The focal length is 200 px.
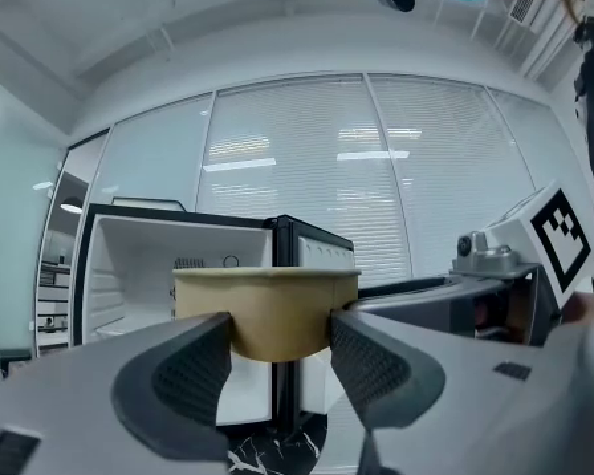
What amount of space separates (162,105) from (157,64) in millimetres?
893

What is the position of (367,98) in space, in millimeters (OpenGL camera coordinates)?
(473, 871, -1078)

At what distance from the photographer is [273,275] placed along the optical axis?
3.56 inches

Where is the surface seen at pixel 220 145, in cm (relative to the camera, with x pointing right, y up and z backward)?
(-46.3, 56.4, -108.8)

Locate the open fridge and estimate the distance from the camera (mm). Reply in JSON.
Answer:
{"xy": [162, 264], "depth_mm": 502}

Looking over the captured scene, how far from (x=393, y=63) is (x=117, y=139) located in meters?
2.356

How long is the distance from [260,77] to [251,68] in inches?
7.07

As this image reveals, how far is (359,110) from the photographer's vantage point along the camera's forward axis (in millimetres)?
1062

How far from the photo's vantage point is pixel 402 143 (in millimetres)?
994

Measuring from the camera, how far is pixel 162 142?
3.731ft

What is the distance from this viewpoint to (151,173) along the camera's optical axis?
3.582ft

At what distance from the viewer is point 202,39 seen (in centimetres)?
138.6

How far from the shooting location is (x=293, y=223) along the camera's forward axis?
0.409 m

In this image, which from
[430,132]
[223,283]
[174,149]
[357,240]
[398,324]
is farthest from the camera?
[174,149]

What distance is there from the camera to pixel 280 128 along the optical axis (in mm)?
1080

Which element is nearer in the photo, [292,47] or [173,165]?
[173,165]

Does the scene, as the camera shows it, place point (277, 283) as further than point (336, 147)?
No

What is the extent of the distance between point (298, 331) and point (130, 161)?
5.674 feet
